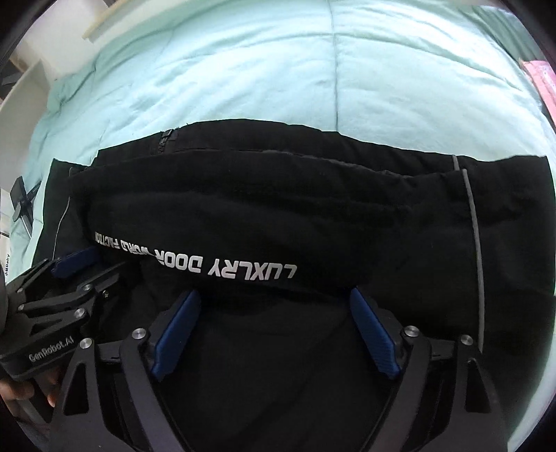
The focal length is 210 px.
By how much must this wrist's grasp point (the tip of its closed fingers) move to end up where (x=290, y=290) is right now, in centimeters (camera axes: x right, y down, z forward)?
(0.4, -1.1, -3.5)

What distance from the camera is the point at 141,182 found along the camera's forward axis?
93 millimetres

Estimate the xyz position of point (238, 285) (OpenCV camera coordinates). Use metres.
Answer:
(-0.017, 0.023, 0.092)

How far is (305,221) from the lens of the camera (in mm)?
88

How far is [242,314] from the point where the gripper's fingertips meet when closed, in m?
0.04

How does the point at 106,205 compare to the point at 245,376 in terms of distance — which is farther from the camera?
the point at 106,205

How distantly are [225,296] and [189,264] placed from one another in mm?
23

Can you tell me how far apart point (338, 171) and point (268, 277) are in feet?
0.18

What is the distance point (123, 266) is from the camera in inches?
3.73

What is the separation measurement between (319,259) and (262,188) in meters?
0.04

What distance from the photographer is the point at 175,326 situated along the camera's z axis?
7.3cm

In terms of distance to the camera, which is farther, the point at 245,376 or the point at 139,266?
the point at 139,266

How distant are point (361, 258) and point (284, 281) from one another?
3.6cm

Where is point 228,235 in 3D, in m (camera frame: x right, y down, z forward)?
(-0.020, 0.001, 0.087)

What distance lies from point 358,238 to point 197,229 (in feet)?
0.23

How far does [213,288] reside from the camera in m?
0.09

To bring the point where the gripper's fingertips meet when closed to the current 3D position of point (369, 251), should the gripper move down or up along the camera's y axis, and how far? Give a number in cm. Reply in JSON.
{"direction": "up", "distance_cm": 2.8}

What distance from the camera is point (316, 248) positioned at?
3.49 inches

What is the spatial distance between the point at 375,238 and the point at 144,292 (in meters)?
0.12

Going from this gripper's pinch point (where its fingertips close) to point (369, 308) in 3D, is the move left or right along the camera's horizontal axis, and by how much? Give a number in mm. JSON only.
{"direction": "right", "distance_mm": 37}

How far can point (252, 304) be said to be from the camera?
0.10 meters

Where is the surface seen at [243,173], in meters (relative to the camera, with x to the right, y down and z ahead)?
(-0.014, -0.025, 0.087)

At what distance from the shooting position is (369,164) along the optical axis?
0.361 feet

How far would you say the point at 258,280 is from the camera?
0.298 feet
